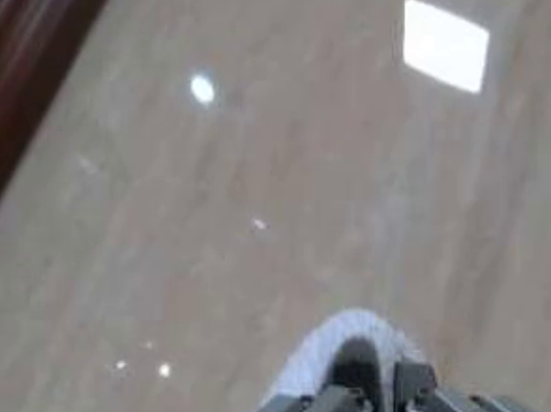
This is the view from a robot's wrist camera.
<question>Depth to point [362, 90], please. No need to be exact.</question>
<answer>33 cm</answer>
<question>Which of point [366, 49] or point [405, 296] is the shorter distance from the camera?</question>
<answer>point [405, 296]</answer>
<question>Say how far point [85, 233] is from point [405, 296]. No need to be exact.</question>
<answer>16 cm</answer>
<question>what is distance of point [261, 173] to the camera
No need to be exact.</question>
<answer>32 cm</answer>
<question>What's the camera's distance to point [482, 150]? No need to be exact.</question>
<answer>30 cm</answer>
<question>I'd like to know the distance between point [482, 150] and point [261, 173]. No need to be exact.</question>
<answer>11 cm</answer>
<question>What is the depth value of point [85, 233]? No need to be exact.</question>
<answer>33 cm</answer>
